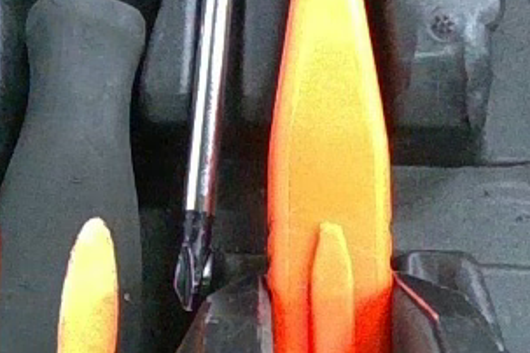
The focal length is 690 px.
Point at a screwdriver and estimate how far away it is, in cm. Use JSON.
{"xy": [55, 339], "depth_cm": 9.1}
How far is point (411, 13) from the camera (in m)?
0.102
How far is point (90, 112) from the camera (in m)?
0.097
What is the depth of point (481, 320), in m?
0.079
